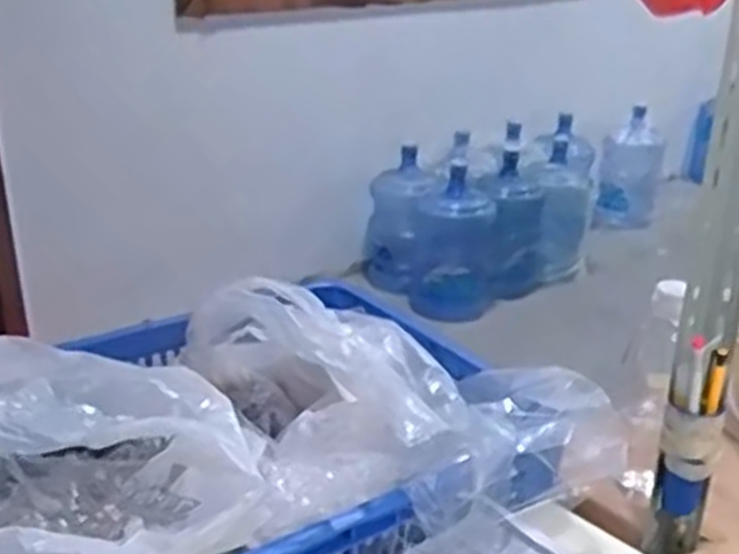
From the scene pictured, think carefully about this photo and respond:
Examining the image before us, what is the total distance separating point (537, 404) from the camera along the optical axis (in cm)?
81.5

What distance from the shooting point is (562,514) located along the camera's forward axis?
79.7cm

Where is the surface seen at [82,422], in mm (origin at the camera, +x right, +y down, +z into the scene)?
(-200, 103, 666)

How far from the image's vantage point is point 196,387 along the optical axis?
76.5 cm

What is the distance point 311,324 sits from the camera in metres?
0.962

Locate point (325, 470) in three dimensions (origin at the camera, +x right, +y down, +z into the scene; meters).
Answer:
(-0.035, 0.155, 0.747)

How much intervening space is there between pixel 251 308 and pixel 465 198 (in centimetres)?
185.5

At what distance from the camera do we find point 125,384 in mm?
725

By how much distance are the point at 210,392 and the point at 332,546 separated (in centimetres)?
15.6

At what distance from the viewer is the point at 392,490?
28.90 inches

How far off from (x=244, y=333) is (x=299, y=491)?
1.052 feet

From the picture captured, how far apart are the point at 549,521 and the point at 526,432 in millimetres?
82

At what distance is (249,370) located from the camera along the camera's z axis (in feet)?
3.165

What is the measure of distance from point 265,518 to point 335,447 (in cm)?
10.0

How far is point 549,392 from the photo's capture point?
2.729ft

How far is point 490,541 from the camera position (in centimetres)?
76.9

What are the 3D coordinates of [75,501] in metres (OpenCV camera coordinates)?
(-0.194, 0.150, 0.627)

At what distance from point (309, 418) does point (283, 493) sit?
0.094 meters
